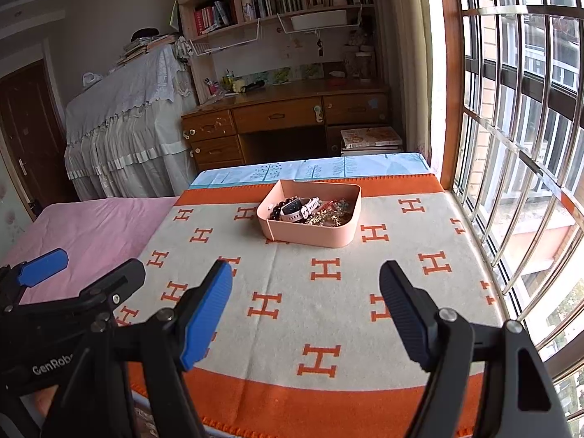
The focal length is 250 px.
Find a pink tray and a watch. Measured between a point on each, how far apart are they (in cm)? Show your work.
Pink tray: pixel (275, 230), depth ~ 43.3 cm
Watch: pixel (303, 206), depth ~ 44.8 cm
Offset in the image plane ~ 6.3 cm
Depth offset = 44.8 - 43.3 = 1.5 cm
Distance = sqrt(offset in the image plane**2 + depth offset**2) = sqrt(6.3**2 + 1.5**2) = 6.5 cm
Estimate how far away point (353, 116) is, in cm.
120.0
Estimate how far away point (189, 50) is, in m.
1.244
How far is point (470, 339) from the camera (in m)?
0.060
